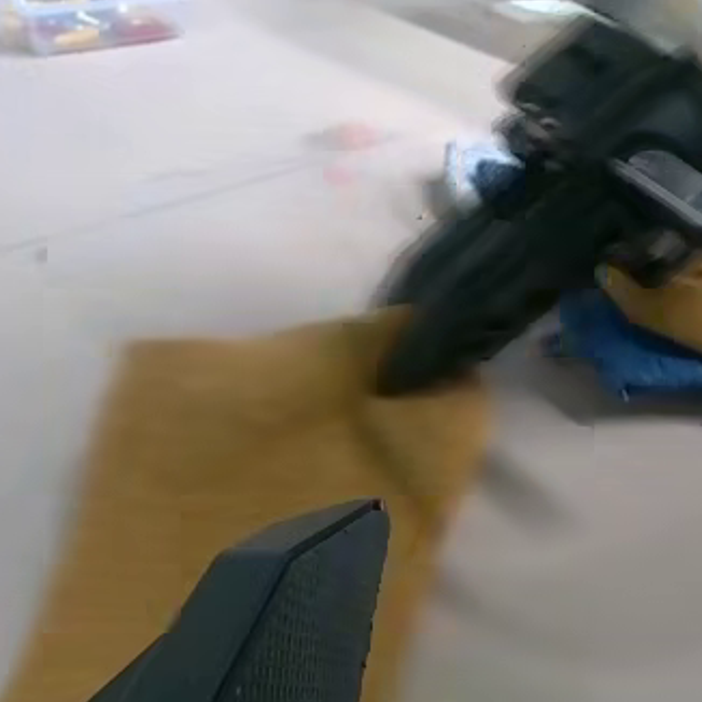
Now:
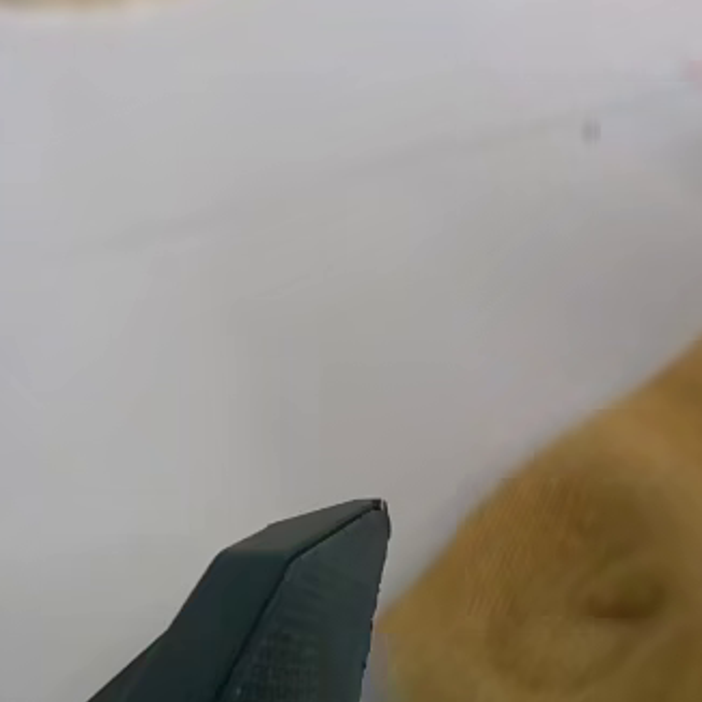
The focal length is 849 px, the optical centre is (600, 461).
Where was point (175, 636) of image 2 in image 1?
on the gripper
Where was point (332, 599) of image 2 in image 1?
on the gripper
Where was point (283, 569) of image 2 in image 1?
on the gripper
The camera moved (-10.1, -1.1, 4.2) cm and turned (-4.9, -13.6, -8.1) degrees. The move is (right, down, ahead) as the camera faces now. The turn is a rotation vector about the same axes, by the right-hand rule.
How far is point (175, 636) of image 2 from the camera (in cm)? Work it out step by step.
In image 1: it moves with the camera, so can't triangulate
Depth ≈ 6.7 cm
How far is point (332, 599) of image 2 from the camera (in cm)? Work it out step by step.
In image 1: it moves with the camera, so can't triangulate
Depth ≈ 8.3 cm
